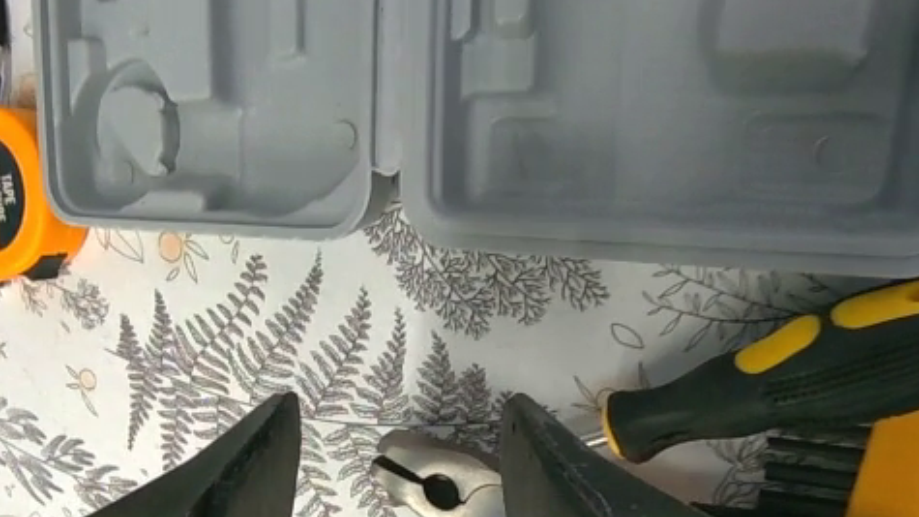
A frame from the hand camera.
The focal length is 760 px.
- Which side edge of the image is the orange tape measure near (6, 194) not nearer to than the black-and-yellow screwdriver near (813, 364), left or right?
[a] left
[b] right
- b
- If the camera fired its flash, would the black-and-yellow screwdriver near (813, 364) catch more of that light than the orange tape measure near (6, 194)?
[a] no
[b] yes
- b
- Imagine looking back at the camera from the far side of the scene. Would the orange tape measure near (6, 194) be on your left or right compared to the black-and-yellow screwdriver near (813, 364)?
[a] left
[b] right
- b
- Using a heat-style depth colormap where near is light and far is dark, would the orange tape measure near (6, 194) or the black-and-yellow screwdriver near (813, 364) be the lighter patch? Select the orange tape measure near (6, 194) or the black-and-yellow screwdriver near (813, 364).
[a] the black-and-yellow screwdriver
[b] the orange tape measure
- a
